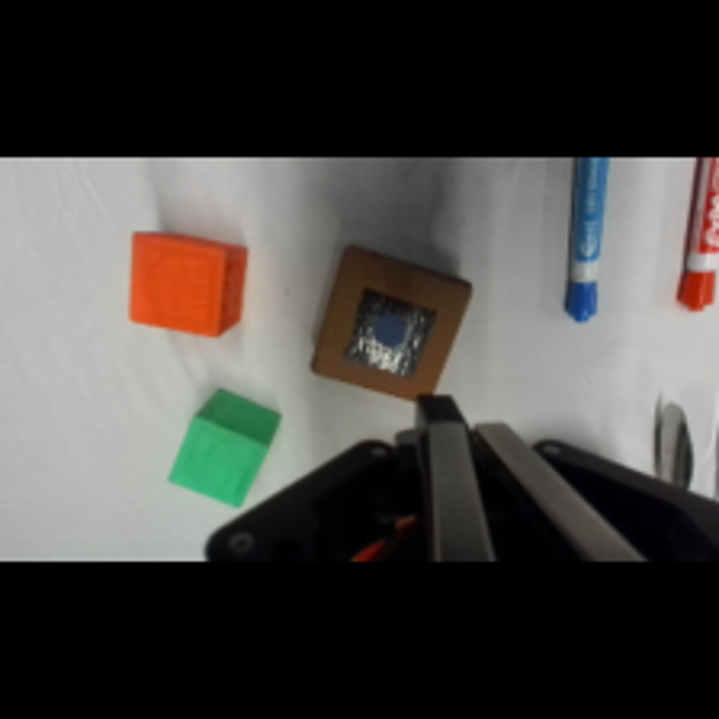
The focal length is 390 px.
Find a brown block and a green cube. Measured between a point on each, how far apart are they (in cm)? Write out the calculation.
Brown block: at (361, 271), depth ≈ 25.4 cm
Green cube: at (223, 450), depth ≈ 27.4 cm
Difference in the image plane ≈ 15.7 cm
Depth difference = 27.4 − 25.4 = 2.0 cm
Distance = √(difference in the image plane² + depth difference²) = √(15.7² + 2.0²) = 15.8 cm
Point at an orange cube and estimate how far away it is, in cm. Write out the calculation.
Location: (194, 287)
Opposite edges: (182, 330), (191, 240)
Apparent size = √((191 − 182)² + (330 − 240)²) = 90 px
Real size ≈ 5.6 cm
Distance = focal length × real size / apparent size = 390 × 5.6 / 90 = 24.3 cm
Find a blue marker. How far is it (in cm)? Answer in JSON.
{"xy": [592, 174], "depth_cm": 26.0}
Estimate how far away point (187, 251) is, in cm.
23.7
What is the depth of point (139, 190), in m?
0.274
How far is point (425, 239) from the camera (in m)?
0.284
